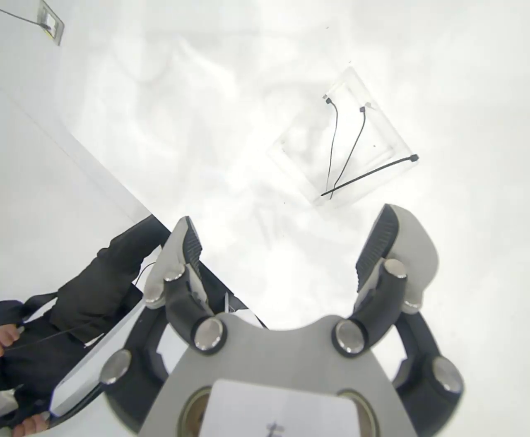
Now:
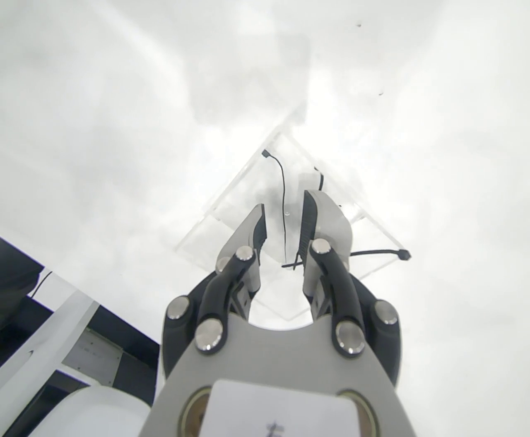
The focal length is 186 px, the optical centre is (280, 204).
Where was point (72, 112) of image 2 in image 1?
[183, 115]
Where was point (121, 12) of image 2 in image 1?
[207, 57]
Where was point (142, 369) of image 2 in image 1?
hidden
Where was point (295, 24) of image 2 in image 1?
[291, 38]
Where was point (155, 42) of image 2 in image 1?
[222, 68]
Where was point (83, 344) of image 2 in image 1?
hidden
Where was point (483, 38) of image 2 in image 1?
[407, 10]
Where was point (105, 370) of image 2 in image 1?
hidden
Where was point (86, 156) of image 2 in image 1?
[189, 140]
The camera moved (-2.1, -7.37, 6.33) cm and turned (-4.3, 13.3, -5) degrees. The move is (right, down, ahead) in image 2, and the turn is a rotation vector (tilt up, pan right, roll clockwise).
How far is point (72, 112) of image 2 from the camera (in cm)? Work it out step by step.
In image 1: (183, 115)
Lens distortion: small
With the camera's turn undone = (183, 115) rotated by (4.3, -13.3, 5) degrees = (124, 68)
Parallax in x = 124 - 72 = 52 px
Pixels from centre = 124 - 280 = -156 px
Depth = (focal length * move right - pixels from centre * move ahead) / parallax = (186 * (-2.1) - (-156) * 6.33) / 52 = (-390.6 - (-987.48)) / 52 = 596.88 / 52 = 11.5 cm
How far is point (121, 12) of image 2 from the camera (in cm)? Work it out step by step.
In image 1: (207, 57)
Lens distortion: small
With the camera's turn undone = (207, 57) rotated by (4.3, -13.3, 5) degrees = (161, 2)
Parallax in x = 161 - 121 = 40 px
Pixels from centre = 161 - 280 = -119 px
Depth = (focal length * move right - pixels from centre * move ahead) / parallax = (186 * (-2.1) - (-119) * 6.33) / 40 = (-390.6 - (-753.27)) / 40 = 362.67 / 40 = 9.1 cm
